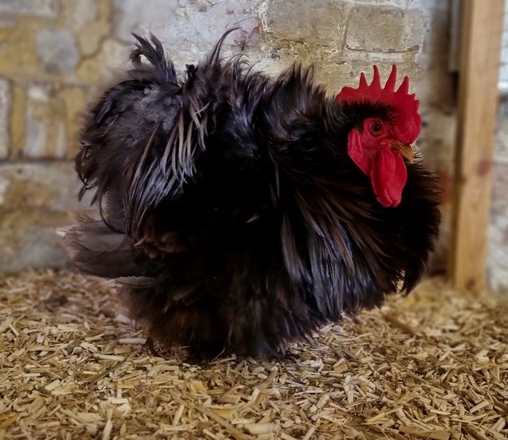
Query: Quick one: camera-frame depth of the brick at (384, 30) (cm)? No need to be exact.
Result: 108 cm.
